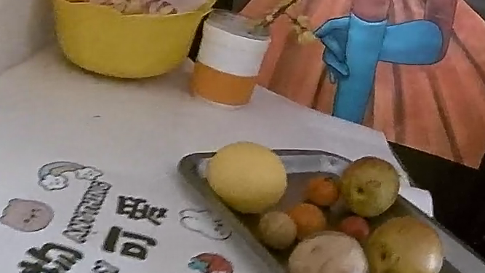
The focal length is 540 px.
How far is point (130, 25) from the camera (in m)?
0.571
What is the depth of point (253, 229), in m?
0.403
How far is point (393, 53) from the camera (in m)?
0.939
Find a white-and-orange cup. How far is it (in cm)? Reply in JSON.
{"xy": [234, 45], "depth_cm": 61.2}
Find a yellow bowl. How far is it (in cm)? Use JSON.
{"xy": [108, 42], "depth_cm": 59.1}
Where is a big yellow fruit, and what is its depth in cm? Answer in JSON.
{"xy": [246, 177], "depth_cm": 39.9}
